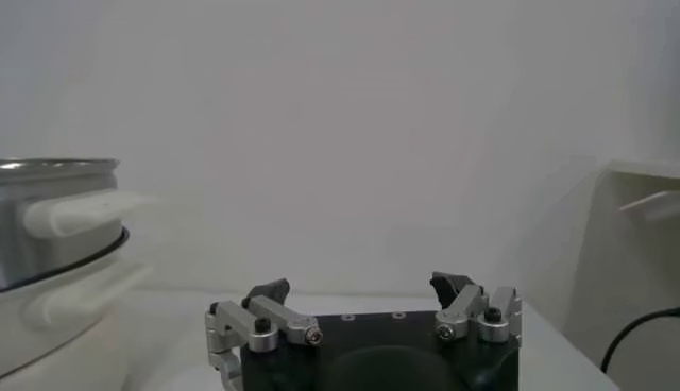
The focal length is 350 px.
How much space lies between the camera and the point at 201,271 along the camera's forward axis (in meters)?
0.561

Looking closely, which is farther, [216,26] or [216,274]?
[216,274]

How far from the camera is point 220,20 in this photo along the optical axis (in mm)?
477

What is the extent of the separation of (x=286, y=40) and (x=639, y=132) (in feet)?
1.572

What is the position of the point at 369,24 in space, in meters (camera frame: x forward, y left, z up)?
(0.457, -0.035, 0.232)

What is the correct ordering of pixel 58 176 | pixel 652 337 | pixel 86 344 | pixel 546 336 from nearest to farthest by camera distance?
1. pixel 58 176
2. pixel 86 344
3. pixel 546 336
4. pixel 652 337

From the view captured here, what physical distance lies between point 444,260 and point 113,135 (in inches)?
20.89

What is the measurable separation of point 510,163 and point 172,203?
0.498 metres

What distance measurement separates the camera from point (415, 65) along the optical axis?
1.510ft

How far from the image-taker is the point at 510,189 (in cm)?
48.3

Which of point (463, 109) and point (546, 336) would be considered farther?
point (463, 109)

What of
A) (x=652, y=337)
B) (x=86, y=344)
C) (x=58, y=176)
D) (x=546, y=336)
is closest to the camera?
(x=58, y=176)

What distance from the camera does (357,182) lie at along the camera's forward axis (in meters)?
0.502

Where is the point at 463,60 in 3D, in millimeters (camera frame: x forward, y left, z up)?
(453, -157, 185)

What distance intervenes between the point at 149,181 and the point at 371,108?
13.88 inches

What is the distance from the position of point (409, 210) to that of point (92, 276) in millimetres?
377

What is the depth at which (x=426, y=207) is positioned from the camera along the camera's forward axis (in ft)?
1.641

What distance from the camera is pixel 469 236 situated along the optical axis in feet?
1.648

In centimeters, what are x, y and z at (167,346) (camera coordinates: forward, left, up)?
(40.9, 20.7, -17.1)

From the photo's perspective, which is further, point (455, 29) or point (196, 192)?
point (196, 192)

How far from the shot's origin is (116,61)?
0.504 metres

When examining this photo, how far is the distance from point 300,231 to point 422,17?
1.104ft

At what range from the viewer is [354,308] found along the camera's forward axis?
1.637 ft
